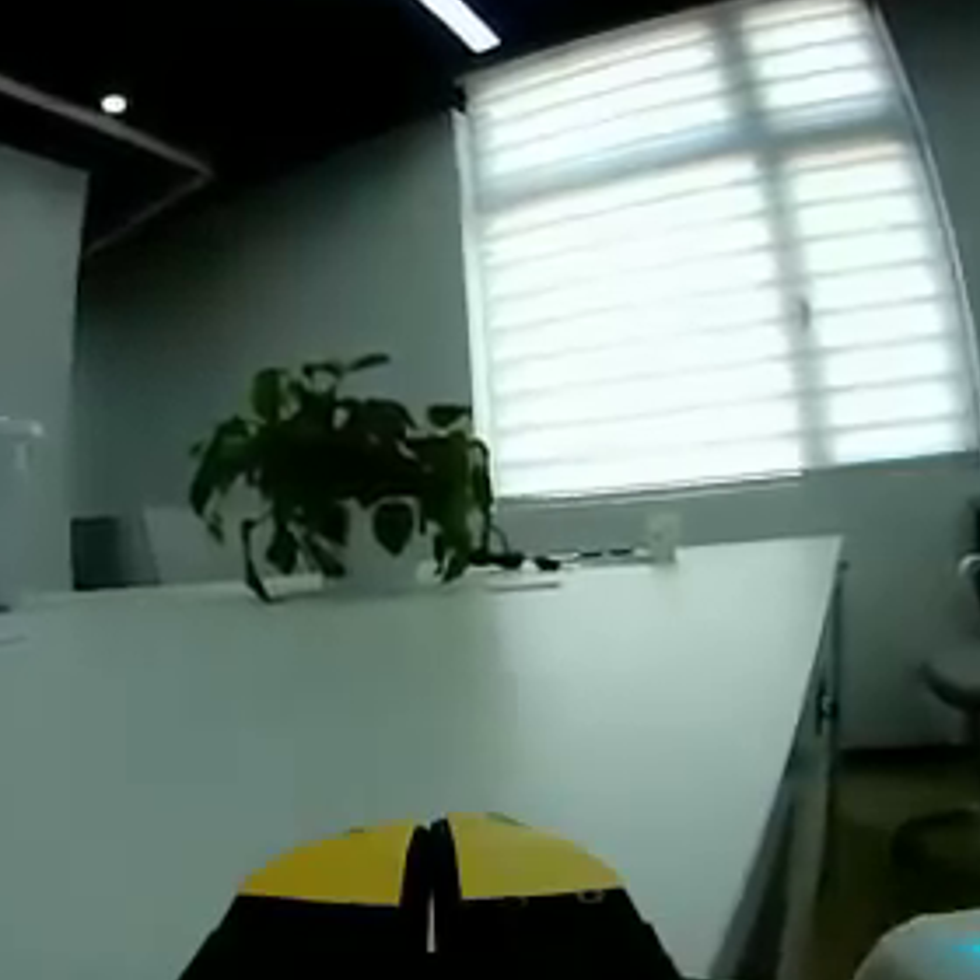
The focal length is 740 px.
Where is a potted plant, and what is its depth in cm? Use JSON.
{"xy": [355, 481], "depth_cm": 96.8}
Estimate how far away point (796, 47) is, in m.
2.27
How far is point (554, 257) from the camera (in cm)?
281.3
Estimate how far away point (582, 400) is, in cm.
271.4
